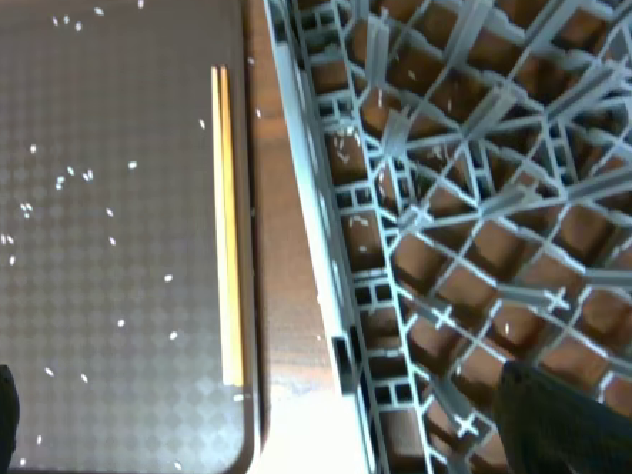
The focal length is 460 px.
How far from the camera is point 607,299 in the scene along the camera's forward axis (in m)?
0.320

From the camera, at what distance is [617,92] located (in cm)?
31.8

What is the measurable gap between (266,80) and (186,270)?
6.20 inches

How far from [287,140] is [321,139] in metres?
0.040

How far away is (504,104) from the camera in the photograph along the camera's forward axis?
309mm

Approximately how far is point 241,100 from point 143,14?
0.384 feet

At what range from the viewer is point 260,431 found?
330 millimetres

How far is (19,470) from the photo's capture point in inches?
13.68

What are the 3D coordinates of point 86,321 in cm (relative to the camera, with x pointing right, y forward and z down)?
(-18.3, 35.0, 6.8)

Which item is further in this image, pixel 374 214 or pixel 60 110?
pixel 60 110

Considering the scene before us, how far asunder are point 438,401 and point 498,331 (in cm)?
6.1

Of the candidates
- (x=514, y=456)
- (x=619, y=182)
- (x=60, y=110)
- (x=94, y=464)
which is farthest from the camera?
(x=60, y=110)

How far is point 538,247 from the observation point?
1.019 ft

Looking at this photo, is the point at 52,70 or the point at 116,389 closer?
the point at 116,389

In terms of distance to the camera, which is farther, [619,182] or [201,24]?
[201,24]

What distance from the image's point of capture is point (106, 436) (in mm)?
342

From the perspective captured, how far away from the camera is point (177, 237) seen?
0.348m

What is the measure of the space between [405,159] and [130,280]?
224 millimetres

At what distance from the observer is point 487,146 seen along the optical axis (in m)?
0.319

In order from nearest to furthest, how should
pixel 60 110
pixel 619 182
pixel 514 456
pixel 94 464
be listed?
1. pixel 514 456
2. pixel 619 182
3. pixel 94 464
4. pixel 60 110

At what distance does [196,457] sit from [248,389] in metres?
0.066

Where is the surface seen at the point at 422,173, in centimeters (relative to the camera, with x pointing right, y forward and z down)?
(7.0, 32.1, -4.3)

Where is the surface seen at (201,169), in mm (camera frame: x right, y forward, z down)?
(-88, 349, -52)
